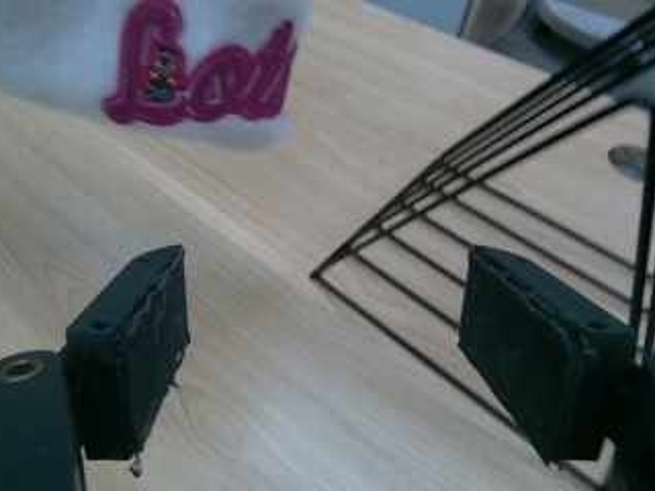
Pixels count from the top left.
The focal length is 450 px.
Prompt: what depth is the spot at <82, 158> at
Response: ~33.8 cm.

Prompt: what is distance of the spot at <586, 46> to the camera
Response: ~163.2 cm.

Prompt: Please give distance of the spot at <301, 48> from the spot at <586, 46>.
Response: ~156.8 cm.

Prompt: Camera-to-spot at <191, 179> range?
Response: ~33.6 cm.

